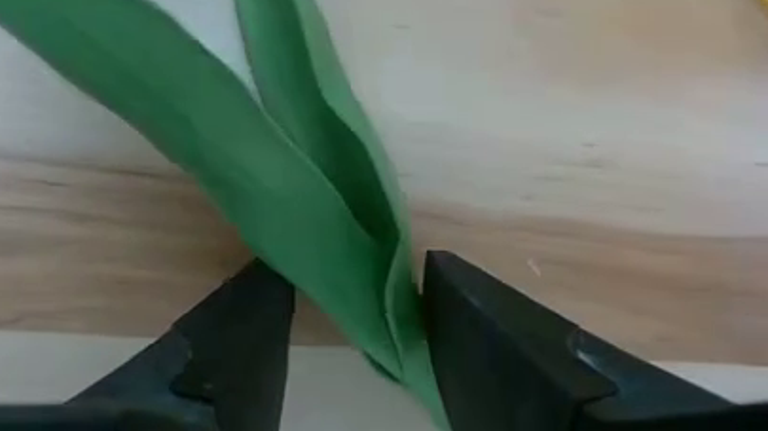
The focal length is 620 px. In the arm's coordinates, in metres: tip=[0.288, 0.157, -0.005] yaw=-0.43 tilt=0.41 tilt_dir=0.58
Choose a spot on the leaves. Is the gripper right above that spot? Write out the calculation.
Leaves: at (389, 302)
Spot straight below the gripper: (353, 282)
Error right in the image ≈ 0.006 m
Error up in the image ≈ -0.003 m
Image right, in the arm's axes = (cos(yaw), sin(yaw)) = (cos(-0.43), sin(-0.43)) = (0.909, -0.417)
Image up, in the arm's axes = (-sin(yaw), cos(yaw)) = (0.417, 0.909)
Move = error right * image right + error up * image up = 0.006 * (0.909, -0.417) + (-0.003) * (0.417, 0.909) = (0.004, -0.005) m
New position = tip + move = (0.288, 0.157) + (0.004, -0.005) = (0.292, 0.152) m
Length of the move = sqrt(0.004^2 + (-0.005)^2) = 0.006 m
Lined up (within 0.02 m)? 0.006 < 0.02, so yes
